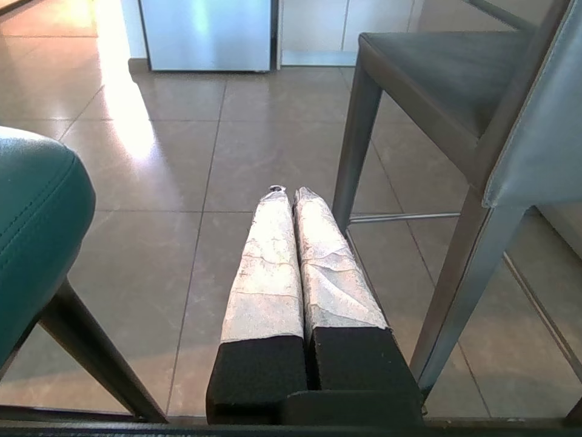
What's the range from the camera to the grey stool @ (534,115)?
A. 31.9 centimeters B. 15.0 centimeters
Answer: A.
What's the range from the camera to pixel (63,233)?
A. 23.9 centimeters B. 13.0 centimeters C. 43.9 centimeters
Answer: A.
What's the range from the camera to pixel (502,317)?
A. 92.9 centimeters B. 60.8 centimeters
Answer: A.
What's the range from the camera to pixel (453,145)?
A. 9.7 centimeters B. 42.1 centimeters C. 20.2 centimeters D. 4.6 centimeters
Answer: B.
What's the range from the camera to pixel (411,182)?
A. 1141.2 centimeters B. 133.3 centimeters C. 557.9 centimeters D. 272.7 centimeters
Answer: B.
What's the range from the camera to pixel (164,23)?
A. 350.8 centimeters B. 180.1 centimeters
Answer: B.
